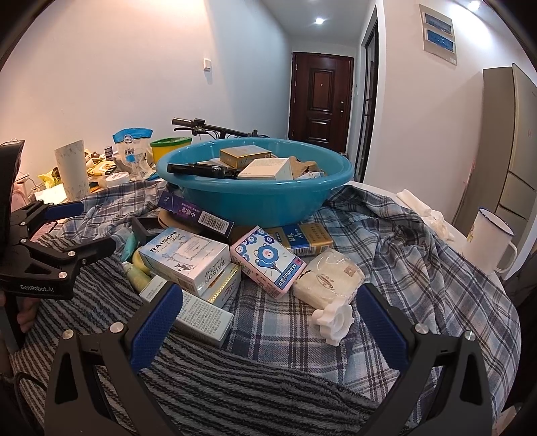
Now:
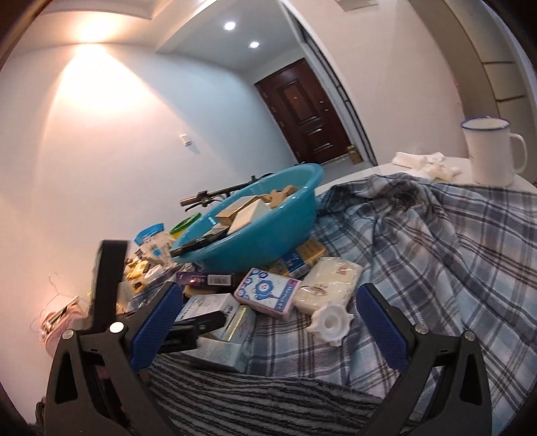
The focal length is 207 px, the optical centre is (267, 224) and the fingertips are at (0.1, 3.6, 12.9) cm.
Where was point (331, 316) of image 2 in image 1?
[339, 315]
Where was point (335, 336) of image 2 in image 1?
[336, 335]
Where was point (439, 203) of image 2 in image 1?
[438, 255]
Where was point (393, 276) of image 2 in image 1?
[387, 296]
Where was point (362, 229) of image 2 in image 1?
[367, 240]
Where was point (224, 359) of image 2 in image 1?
[209, 327]
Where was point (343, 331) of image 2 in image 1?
[343, 332]
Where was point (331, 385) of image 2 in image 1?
[339, 387]
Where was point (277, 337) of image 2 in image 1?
[264, 314]
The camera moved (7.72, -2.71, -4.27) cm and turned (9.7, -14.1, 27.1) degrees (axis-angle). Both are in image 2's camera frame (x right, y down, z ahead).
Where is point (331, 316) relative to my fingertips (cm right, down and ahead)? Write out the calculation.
Match in image 1: (339, 315)
Lens distortion: too large to triangulate
Depth by eye ≈ 16.6 cm
Right of the camera ≈ 5.7 cm
Down from the camera ≈ 8.3 cm
Offset = (right, down, depth) - fingertips = (5.7, 8.3, 16.6) - (0.1, 3.6, 12.9) = (5.6, 4.7, 3.7) cm
Between the fingers? no
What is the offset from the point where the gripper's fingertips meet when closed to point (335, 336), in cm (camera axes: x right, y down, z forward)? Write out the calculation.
Match in image 1: (336, 335)
Lens distortion: too large to triangulate
Depth by eye ≈ 15.7 cm
Right of the camera ≈ 6.1 cm
Down from the camera ≈ 10.0 cm
Offset = (right, down, depth) - fingertips = (6.1, 10.0, 15.7) - (0.1, 3.6, 12.9) = (6.0, 6.4, 2.8) cm
Between the fingers? no
